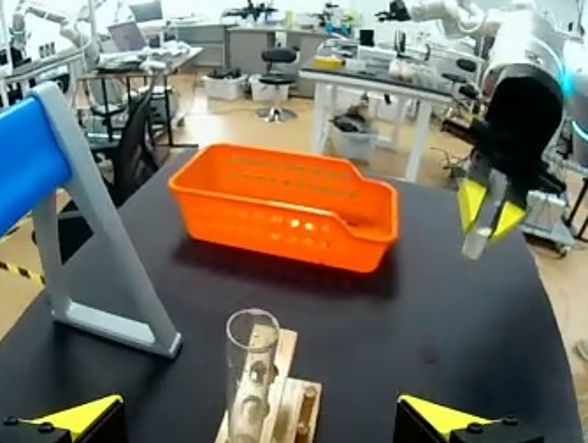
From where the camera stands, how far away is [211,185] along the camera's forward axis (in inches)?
22.88

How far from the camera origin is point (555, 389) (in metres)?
0.333

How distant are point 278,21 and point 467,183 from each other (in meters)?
4.457

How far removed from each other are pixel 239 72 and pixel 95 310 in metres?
3.800

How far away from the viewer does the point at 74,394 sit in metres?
0.292

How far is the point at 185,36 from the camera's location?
4.868 metres

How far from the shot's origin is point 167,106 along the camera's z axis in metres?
2.450

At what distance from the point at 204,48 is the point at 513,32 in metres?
5.309

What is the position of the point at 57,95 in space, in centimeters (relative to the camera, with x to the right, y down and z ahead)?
(-16.5, -9.6, 21.7)

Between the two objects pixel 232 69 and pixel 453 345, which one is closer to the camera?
pixel 453 345

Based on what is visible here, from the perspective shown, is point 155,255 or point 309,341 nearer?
point 309,341

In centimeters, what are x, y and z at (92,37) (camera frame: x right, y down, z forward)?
(-143.3, -141.9, 222.9)

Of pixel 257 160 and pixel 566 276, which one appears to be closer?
pixel 257 160

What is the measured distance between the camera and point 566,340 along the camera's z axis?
1.337 meters

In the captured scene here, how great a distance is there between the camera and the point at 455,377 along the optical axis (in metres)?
0.352

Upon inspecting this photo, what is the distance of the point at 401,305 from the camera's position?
43.6 cm

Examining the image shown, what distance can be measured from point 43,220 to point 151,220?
0.262m

